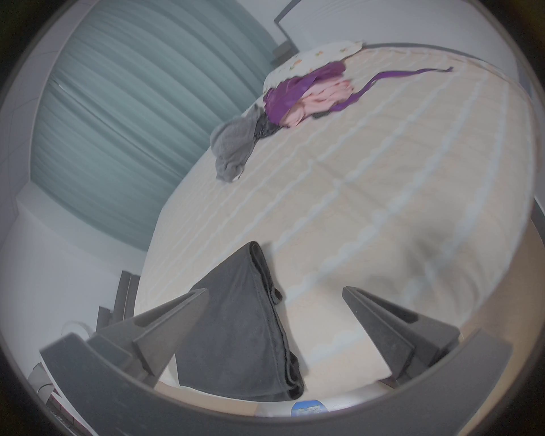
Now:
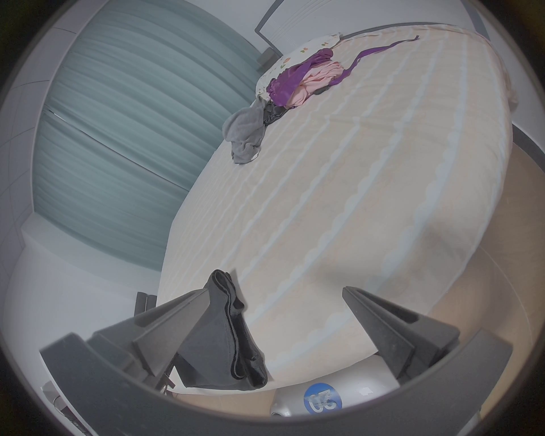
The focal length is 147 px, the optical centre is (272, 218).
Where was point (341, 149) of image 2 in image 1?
[307, 219]
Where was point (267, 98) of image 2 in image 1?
[263, 108]
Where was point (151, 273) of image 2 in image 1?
[139, 253]
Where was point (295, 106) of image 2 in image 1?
[289, 126]
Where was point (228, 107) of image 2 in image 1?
[234, 99]
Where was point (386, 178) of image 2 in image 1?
[332, 286]
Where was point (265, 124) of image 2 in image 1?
[255, 138]
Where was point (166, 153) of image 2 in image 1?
[165, 139]
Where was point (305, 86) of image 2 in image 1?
[303, 105]
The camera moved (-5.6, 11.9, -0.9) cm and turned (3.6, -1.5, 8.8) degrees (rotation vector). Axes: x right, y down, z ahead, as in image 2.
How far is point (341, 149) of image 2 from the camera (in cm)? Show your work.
In image 1: (307, 219)
Lens distortion: too large to triangulate
Depth by eye ≈ 21.4 cm
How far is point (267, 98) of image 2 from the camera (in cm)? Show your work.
In image 1: (263, 108)
Lens distortion: too large to triangulate
Depth by eye ≈ 47.2 cm
